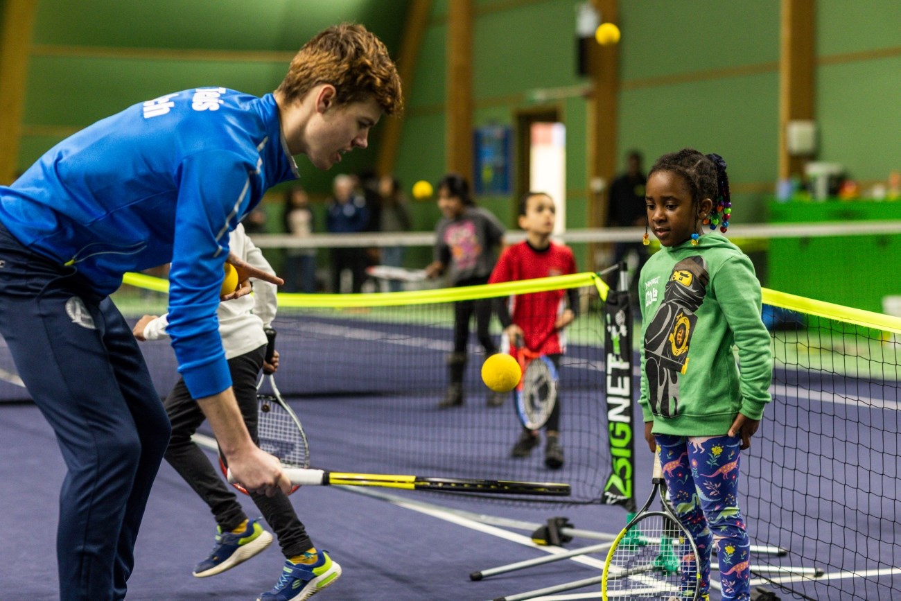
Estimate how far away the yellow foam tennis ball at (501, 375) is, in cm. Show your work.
Endpoints: (480, 372), (522, 372)
Physical size ~ 16.1 cm
Size in the image = 522 - 480 = 42 px
Focal length ~ 1120 px
Depth = focal length * physical size / size in the image = 1120 * 16.1 / 42 = 429.3 cm
